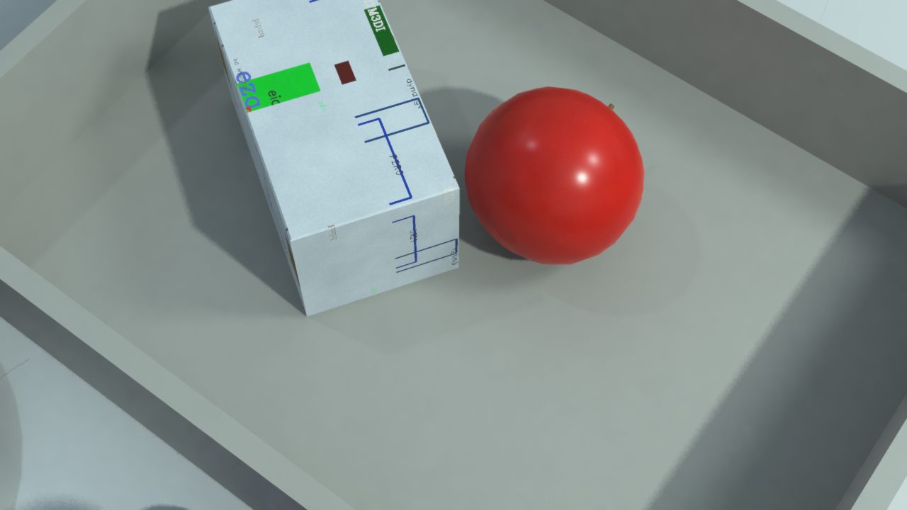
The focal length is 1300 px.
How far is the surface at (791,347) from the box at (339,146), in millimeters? 216
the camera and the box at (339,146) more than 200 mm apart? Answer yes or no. yes
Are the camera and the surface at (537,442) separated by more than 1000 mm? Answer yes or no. no
